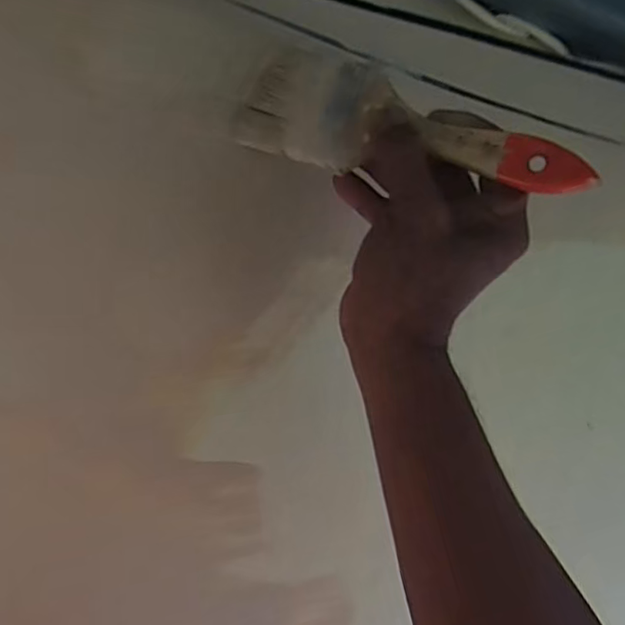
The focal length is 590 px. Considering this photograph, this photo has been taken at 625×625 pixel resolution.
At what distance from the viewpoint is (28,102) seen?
0.334 metres

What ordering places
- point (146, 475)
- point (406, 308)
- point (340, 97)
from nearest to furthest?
1. point (406, 308)
2. point (340, 97)
3. point (146, 475)

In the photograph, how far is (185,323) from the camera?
1.262 ft

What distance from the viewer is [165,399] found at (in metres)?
0.382

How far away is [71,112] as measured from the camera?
0.343 m

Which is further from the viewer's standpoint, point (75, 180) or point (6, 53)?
point (75, 180)

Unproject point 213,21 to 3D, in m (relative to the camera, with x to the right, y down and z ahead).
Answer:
(-0.058, -0.171, 0.346)

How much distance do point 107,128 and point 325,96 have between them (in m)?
0.130

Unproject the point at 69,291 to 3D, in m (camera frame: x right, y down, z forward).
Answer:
(-0.149, -0.013, 0.363)

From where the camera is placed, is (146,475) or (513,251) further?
(146,475)

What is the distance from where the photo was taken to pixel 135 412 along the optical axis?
1.236 feet

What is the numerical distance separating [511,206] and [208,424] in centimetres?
22.8

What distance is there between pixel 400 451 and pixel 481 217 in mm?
127

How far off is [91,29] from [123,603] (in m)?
0.339

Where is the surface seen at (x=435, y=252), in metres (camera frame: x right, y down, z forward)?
(0.060, -0.030, 0.289)

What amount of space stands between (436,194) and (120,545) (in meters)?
0.279

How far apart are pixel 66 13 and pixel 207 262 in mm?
159

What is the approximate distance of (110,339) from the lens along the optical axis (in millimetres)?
373

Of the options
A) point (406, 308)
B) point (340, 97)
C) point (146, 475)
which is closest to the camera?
point (406, 308)

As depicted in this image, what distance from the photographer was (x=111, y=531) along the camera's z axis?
1.195 feet

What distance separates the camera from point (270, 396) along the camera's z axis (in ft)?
1.305

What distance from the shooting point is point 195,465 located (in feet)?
1.255

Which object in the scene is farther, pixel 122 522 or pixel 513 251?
pixel 122 522
